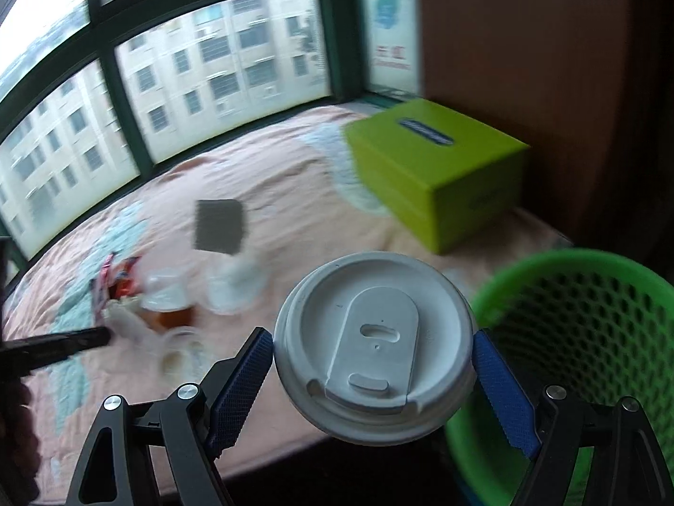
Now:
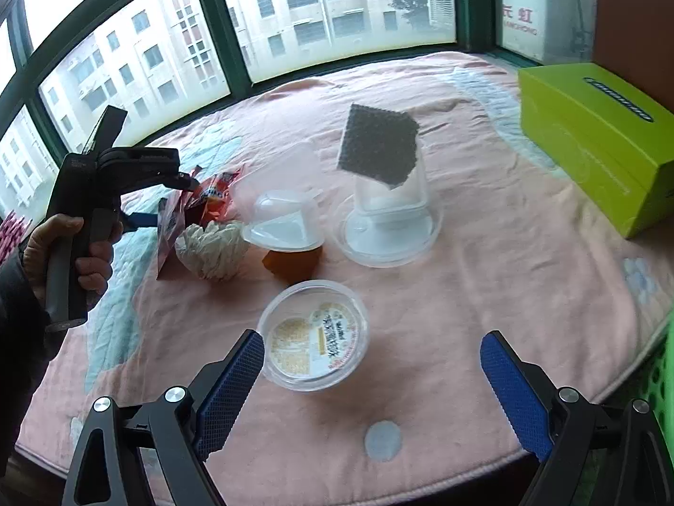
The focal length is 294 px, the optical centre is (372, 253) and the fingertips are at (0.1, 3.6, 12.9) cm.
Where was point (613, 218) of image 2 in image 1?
[424, 240]
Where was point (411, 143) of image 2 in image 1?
[241, 221]
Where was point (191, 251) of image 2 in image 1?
[112, 318]
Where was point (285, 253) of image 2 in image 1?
[169, 313]
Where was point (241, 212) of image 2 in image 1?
[142, 287]
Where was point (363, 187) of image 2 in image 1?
[216, 259]
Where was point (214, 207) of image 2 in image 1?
[124, 285]
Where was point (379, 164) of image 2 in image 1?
[220, 241]
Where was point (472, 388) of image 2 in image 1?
[279, 389]
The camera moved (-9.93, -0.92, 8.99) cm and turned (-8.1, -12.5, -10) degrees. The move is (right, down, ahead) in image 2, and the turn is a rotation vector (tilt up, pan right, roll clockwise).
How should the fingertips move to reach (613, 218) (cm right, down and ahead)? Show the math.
Same point in image 1: (424, 240)
Lens distortion: too large to triangulate
Depth by eye ≈ 20.3 cm
Right of the camera ≈ 22.6 cm
Down from the camera ≈ -3.3 cm
From the fingertips = (right, down, depth) - fingertips = (22.6, -3.3, 20.3) - (0.1, 3.6, 12.9) = (22.5, -6.9, 7.4) cm
Between the fingers? no
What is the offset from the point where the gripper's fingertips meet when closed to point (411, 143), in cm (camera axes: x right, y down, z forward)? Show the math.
Same point in image 1: (241, 221)
Lens distortion: too large to triangulate
Depth by eye ≈ 22.8 cm
Right of the camera ≈ 3.2 cm
Down from the camera ≈ -9.1 cm
From the fingertips = (right, down, depth) - fingertips = (3.2, -9.1, 22.8) - (0.1, 3.6, 12.9) = (3.1, -12.7, 9.9) cm
Between the fingers? no
